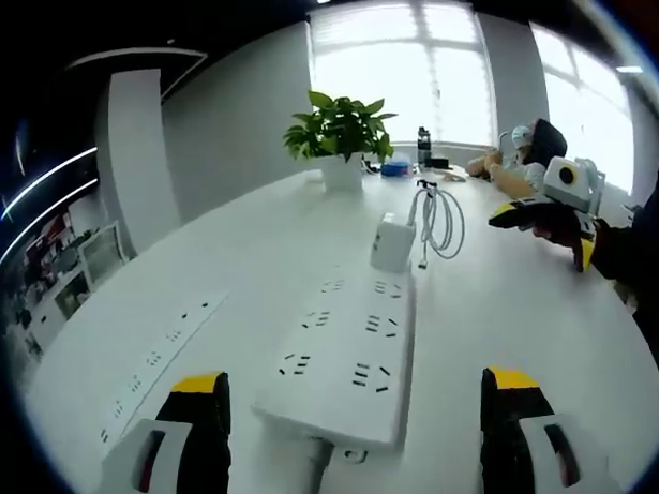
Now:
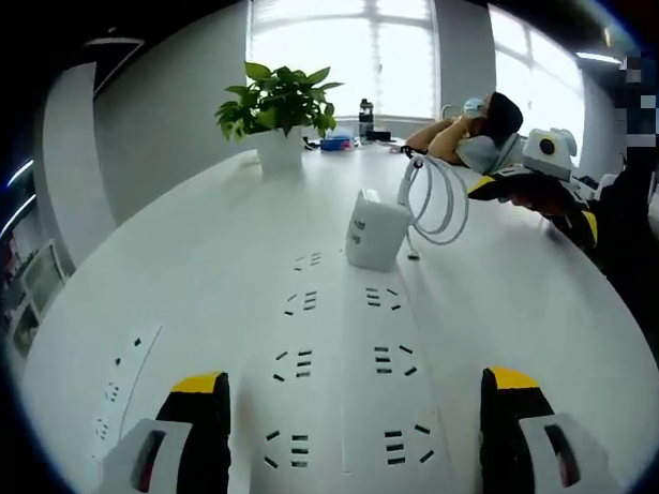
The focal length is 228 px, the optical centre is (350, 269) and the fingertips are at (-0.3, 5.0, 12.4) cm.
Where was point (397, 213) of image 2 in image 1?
[404, 231]
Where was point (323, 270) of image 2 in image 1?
[351, 277]
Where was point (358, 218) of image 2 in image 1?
[378, 233]
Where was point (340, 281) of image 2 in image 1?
[362, 285]
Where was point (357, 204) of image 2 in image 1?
[379, 223]
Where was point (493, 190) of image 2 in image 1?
[513, 218]
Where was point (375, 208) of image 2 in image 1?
[388, 226]
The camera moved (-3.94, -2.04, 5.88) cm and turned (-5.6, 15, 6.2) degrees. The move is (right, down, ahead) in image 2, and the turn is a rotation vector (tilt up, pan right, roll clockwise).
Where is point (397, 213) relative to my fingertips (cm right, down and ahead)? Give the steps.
Match in image 1: (404, 231)
Lens distortion: small
Corrected for the turn = (404, 231) rotated by (5.6, -15, -6.2) degrees = (338, 206)
Parallax in x = 338 - 397 = -59 px
Pixels from centre = 338 - 350 = -12 px
Depth = (focal length * move right - pixels from centre * move ahead) / parallax = (228 * (-3.94) - (-12) * 5.88) / (-59) = (-898.32 - (-70.56)) / (-59) = -827.76 / (-59) = 14.0 cm
Right of the camera = (x - centre x) * depth / focal length = (397 - 350) * 14.0 / 228 = 2.9 cm
Down from the camera = (y - centre y) * depth / focal length = (213 - 269) * 14.0 / 228 = -3.4 cm
Offset = (right, down, depth) - fingertips = (2.9, -3.4, 14.0) - (-0.3, 5.0, 12.4) = (3.2, -8.4, 1.6) cm
Is that point where the fingertips would close? no
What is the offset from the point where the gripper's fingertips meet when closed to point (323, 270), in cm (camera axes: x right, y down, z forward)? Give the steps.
Match in image 1: (351, 277)
Lens distortion: small
Corrected for the turn = (351, 277) rotated by (5.6, -15, -6.2) degrees = (290, 258)
Parallax in x = 290 - 323 = -33 px
Pixels from centre = 290 - 350 = -60 px
Depth = (focal length * move right - pixels from centre * move ahead) / parallax = (228 * (-3.94) - (-60) * 5.88) / (-33) = (-898.32 - (-352.8)) / (-33) = -545.52 / (-33) = 16.5 cm
Right of the camera = (x - centre x) * depth / focal length = (323 - 350) * 16.5 / 228 = -2.0 cm
Down from the camera = (y - centre y) * depth / focal length = (270 - 269) * 16.5 / 228 = 0.1 cm
Offset = (right, down, depth) - fingertips = (-2.0, 0.1, 16.5) - (-0.3, 5.0, 12.4) = (-1.7, -4.9, 4.1) cm
Is that point where the fingertips would close? no
